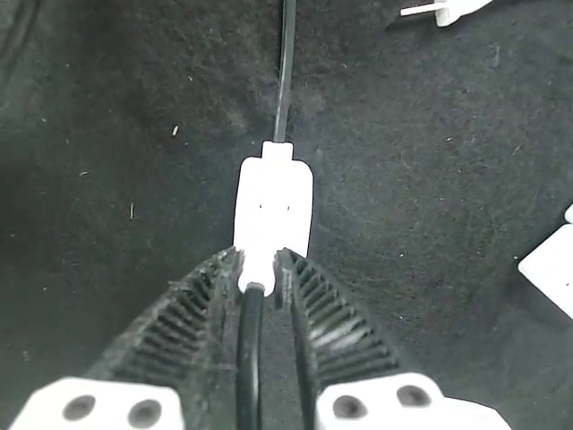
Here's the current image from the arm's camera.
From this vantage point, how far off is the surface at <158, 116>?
15.4 centimetres from the camera.
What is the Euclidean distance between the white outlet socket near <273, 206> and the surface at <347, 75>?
Best guess: 5.6 centimetres.
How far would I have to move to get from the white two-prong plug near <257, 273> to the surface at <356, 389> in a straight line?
Roughly 6.1 centimetres.
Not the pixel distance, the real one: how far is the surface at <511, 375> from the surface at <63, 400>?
I get 20.5 centimetres.
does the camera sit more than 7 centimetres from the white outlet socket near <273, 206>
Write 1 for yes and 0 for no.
1
